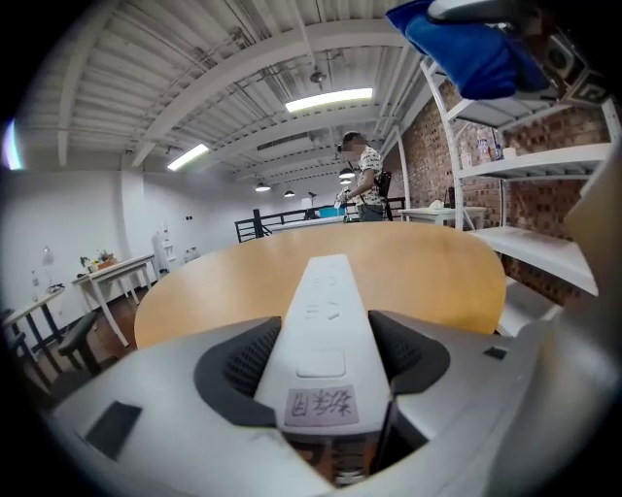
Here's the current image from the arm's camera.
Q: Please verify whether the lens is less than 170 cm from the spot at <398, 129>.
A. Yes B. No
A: B.
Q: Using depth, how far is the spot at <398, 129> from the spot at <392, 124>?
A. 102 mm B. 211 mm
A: B.
